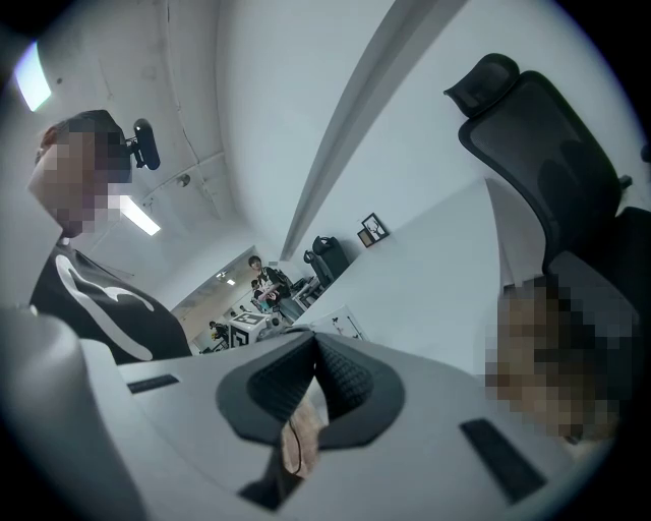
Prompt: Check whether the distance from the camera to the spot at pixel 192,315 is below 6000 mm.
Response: Yes

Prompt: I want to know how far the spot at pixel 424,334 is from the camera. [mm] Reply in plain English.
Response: The distance from the camera to the spot at pixel 424,334 is 217 mm.

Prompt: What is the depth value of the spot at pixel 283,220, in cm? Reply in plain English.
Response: The spot at pixel 283,220 lies at roughly 179.4 cm from the camera.

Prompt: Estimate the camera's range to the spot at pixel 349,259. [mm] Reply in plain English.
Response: The camera is separated from the spot at pixel 349,259 by 1615 mm.

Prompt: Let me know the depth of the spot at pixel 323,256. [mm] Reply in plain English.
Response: The spot at pixel 323,256 appears at a camera distance of 1666 mm.

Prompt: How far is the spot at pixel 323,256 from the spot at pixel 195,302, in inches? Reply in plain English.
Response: As the crow flies, the spot at pixel 323,256 to the spot at pixel 195,302 is 163.1 in.

